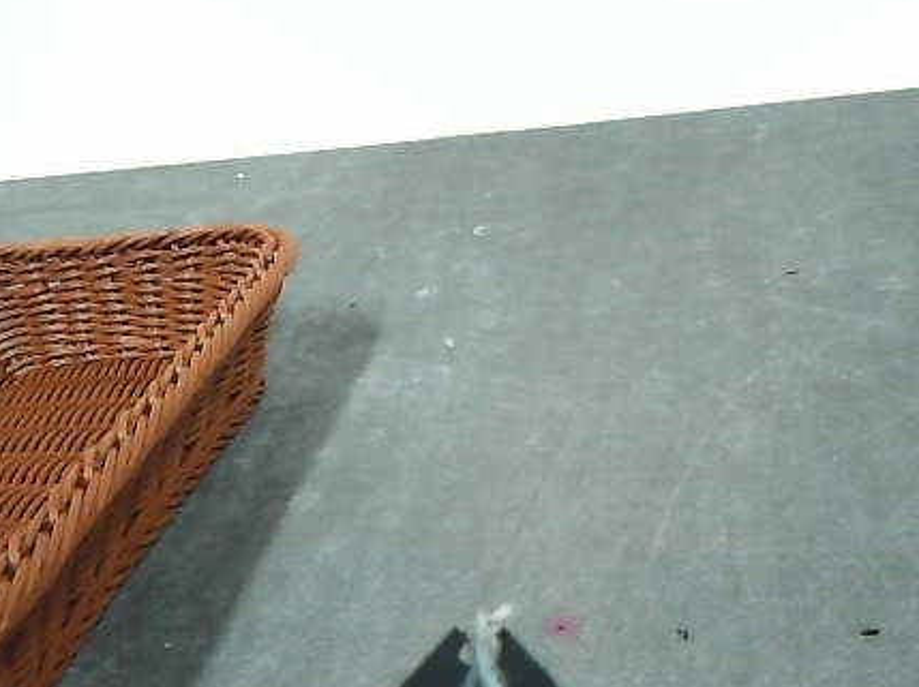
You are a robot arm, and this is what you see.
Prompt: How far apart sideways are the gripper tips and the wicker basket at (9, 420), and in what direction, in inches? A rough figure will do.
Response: left: 8 inches

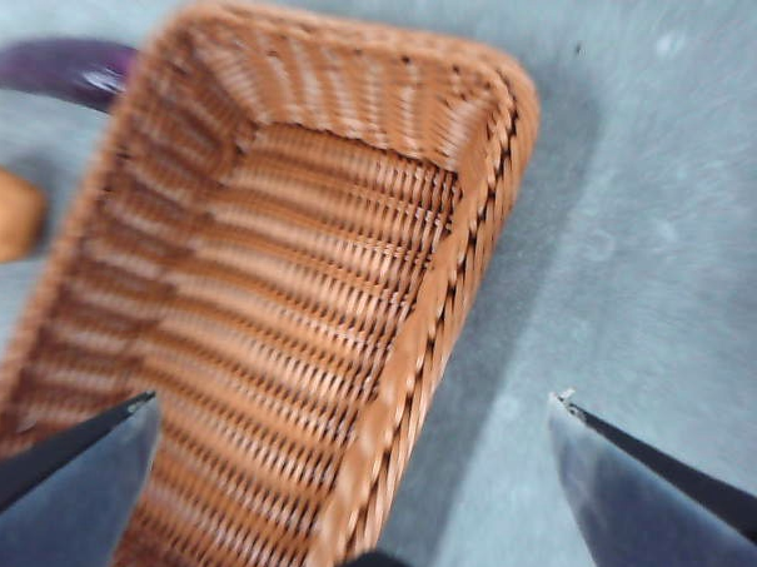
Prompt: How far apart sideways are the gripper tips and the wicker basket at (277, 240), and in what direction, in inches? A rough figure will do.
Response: left: 2 inches

